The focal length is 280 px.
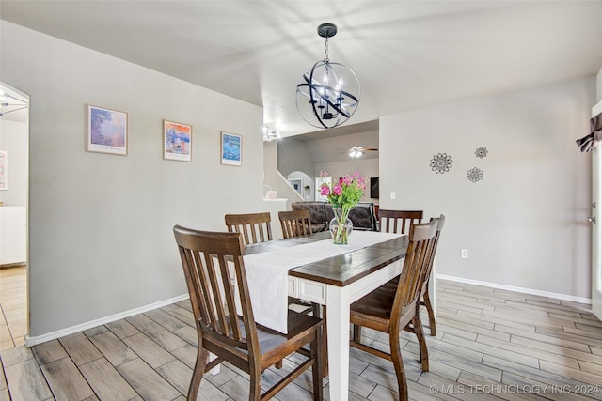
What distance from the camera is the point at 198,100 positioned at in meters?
3.26

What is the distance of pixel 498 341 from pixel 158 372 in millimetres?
2496

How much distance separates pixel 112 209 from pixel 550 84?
4771 millimetres

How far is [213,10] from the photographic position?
1.92 metres

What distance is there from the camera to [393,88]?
3.35 m

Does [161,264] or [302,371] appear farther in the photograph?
[161,264]

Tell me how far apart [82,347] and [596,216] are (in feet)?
15.1

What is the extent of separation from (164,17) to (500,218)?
4.04 m

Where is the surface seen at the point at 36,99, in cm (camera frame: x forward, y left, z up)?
(216, 205, 78)

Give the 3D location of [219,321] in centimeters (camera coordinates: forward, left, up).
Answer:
(121, 35, -53)

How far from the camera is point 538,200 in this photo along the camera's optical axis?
321 centimetres

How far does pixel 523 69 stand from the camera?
2.78 meters

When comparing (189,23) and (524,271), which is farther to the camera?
(524,271)

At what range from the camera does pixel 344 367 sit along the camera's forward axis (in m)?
1.29

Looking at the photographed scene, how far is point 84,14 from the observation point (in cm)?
197

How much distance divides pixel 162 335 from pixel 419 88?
3.67 meters

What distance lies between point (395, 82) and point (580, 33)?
58.4 inches

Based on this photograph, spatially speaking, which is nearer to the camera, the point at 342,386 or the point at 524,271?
the point at 342,386

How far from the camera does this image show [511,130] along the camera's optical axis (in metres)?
3.37

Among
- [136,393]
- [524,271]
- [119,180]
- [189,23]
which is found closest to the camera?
[136,393]

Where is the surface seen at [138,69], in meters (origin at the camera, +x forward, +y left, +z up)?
(2.73, 1.59, 1.29)

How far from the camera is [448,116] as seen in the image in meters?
3.80

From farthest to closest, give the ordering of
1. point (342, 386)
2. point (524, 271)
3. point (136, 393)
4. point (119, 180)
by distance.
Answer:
1. point (524, 271)
2. point (119, 180)
3. point (136, 393)
4. point (342, 386)
